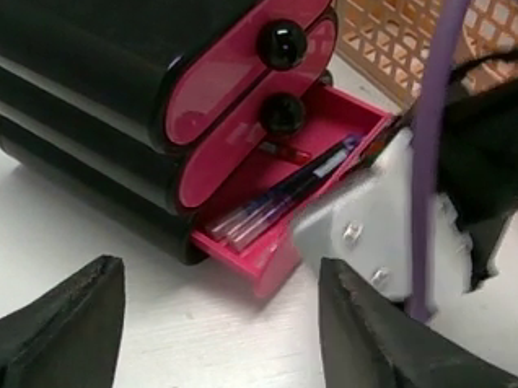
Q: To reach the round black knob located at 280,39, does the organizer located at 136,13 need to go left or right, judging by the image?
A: Right
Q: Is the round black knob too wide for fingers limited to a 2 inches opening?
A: No
